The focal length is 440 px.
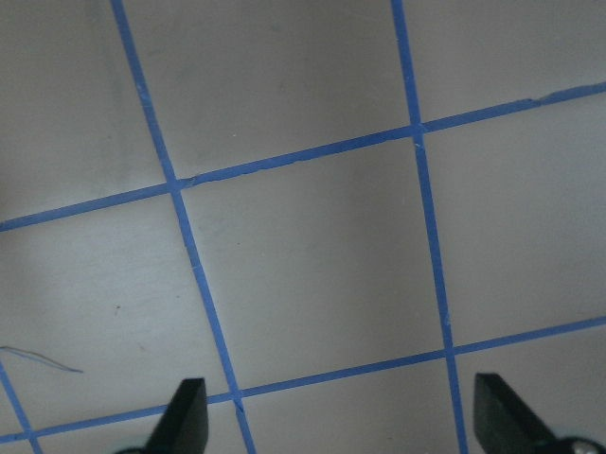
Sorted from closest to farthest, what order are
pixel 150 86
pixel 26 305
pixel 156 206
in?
pixel 150 86 < pixel 156 206 < pixel 26 305

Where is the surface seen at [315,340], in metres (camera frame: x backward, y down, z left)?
(-0.473, 0.122, -0.012)

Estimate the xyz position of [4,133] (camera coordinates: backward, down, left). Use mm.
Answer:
(-414, -88, 285)

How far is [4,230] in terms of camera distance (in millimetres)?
440

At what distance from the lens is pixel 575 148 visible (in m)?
0.418

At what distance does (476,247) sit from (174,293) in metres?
0.313

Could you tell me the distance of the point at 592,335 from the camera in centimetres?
47.1

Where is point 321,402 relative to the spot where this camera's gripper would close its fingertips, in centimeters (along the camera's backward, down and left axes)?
(-33.3, 13.9, -0.7)

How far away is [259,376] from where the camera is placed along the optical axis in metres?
0.484

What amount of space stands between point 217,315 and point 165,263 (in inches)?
3.02

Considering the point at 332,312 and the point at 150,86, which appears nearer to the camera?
the point at 150,86

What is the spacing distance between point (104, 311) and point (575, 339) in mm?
503

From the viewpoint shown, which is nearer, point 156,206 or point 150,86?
point 150,86

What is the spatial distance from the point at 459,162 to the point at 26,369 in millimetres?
509

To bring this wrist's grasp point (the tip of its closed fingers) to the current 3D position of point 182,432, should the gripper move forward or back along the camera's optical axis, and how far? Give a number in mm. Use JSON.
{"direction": "back", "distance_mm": 43}

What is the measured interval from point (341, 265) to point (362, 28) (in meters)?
0.223

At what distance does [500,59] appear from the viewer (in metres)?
0.397

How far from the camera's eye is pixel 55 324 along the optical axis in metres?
0.467

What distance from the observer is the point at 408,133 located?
41.4cm

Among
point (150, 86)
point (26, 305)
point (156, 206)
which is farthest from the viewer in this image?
point (26, 305)

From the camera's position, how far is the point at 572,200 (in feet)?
1.416

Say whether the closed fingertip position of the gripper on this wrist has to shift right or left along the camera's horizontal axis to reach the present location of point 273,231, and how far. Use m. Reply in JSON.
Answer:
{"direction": "left", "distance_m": 0.044}

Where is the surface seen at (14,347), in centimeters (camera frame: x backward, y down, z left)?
(-47.5, 13.1, 31.5)

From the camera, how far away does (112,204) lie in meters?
0.433

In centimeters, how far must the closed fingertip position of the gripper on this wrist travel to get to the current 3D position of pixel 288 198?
28.5

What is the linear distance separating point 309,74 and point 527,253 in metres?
0.281
